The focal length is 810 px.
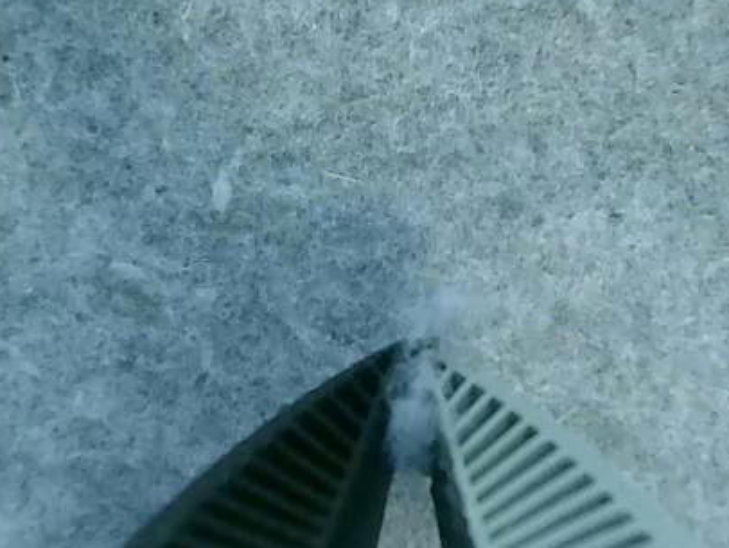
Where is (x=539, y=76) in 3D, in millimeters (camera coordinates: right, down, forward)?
(29, -32, 130)

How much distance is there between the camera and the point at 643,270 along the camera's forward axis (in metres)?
0.13

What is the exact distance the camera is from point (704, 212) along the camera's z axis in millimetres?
125

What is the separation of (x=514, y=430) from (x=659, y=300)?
40 millimetres

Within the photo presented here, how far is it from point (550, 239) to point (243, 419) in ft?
0.19

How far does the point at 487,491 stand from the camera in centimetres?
9.4

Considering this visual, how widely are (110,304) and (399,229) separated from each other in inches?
1.96

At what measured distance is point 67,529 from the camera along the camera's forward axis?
0.458ft

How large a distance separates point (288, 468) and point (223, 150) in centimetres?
5.8

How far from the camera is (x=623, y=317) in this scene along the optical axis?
0.414 feet

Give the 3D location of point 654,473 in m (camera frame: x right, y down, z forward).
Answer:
(0.045, 0.031, 0.125)

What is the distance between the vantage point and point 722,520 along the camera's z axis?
0.403ft

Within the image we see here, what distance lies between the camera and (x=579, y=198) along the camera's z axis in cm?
12.8

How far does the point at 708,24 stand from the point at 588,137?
2.7 centimetres

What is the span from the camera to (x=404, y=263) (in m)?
0.13

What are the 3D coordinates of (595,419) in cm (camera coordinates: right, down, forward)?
(3.6, 2.3, 12.6)

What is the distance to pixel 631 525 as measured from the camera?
84 mm

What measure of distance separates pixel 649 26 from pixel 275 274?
7.3cm
